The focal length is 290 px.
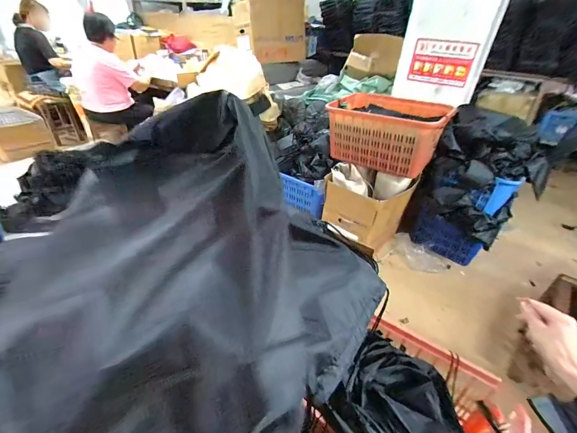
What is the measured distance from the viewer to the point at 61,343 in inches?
8.64

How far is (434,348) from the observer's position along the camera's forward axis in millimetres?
953

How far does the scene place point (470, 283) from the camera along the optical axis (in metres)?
1.56

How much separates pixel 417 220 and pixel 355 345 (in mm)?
1419

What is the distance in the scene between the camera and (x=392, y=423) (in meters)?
0.80

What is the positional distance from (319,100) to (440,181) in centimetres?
88.6

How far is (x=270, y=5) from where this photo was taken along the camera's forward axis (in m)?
2.20

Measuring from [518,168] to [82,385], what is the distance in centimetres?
176.3

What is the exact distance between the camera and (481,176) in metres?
1.37

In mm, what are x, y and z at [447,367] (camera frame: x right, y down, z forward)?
(525, 499, 943)

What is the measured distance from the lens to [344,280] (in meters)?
0.55

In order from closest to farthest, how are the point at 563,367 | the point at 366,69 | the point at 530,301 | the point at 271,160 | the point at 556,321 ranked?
the point at 271,160
the point at 563,367
the point at 556,321
the point at 530,301
the point at 366,69

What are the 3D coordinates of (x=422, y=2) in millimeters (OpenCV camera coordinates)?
(702, -1121, 1491)

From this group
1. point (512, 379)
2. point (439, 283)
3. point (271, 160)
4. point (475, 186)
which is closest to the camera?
point (271, 160)

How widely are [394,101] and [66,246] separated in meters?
1.76

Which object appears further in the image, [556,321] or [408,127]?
[408,127]

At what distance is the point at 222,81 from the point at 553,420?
2078mm

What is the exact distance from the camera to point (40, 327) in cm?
22.3

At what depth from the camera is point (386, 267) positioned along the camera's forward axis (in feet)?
5.23

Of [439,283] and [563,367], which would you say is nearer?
[563,367]

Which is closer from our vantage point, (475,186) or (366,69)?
(475,186)

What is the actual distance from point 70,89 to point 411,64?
2490mm

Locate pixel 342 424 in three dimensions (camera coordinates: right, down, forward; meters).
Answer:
(0.136, 0.525, 0.719)
